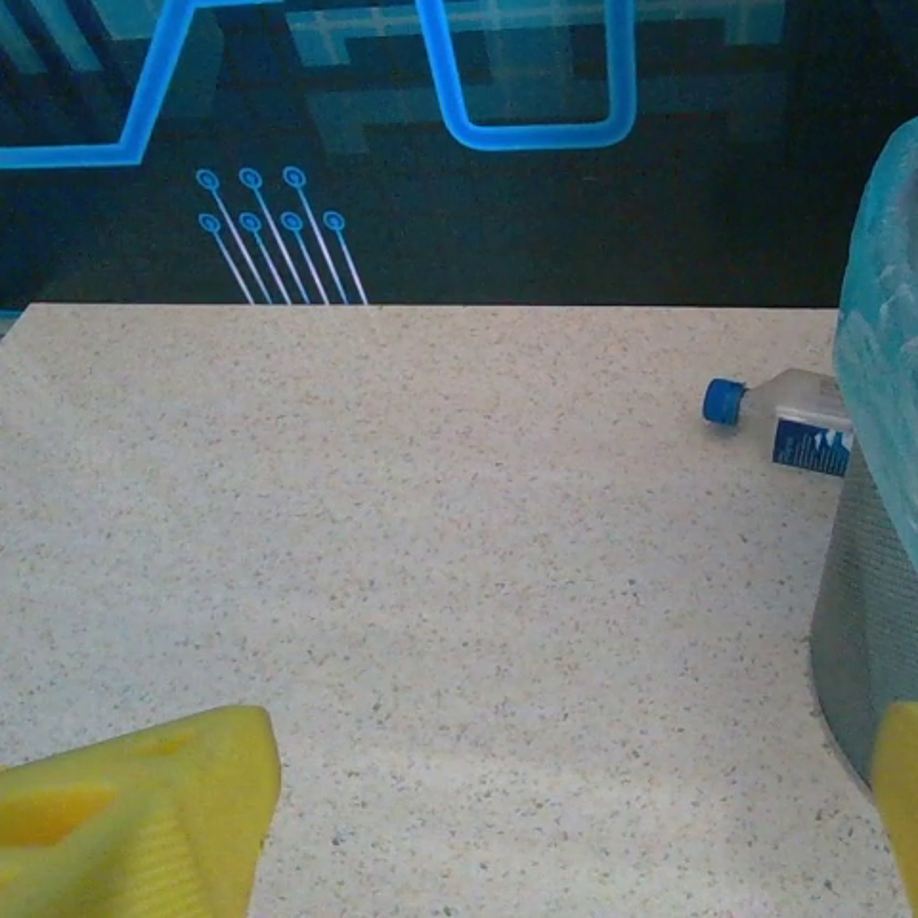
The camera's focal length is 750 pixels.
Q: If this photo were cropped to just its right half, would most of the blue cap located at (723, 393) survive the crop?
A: yes
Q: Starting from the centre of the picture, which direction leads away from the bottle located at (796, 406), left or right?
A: left
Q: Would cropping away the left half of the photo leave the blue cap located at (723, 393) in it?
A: yes
